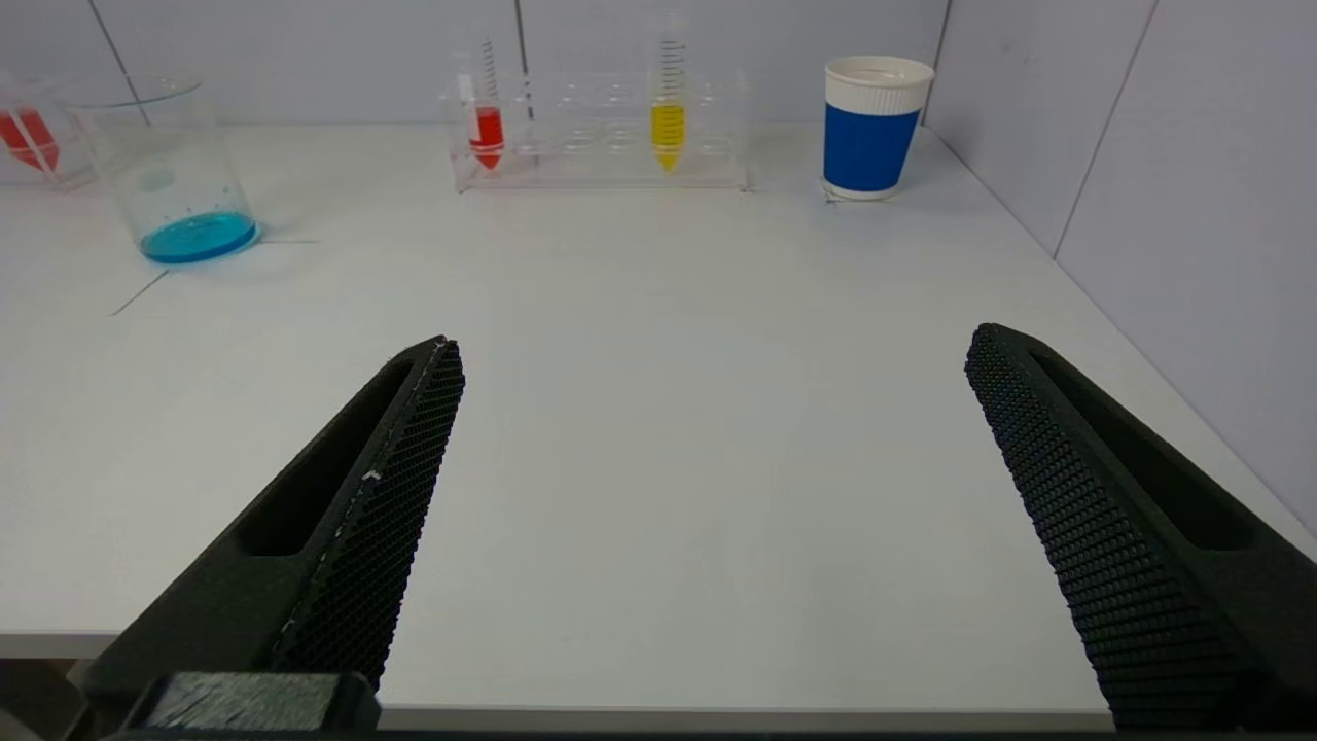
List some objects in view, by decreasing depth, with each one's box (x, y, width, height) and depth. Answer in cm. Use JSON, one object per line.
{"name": "clear test tube rack", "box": [441, 71, 310, 121], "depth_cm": 63.0}
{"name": "clear centrifuge tube", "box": [459, 35, 45, 135], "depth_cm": 51.4}
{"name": "clear centrifuge tube", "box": [650, 13, 36, 159], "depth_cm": 49.7}
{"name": "blue paper cup", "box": [824, 56, 110, 144], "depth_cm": 47.1}
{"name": "clear plastic beaker", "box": [61, 75, 199, 187], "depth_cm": 40.3}

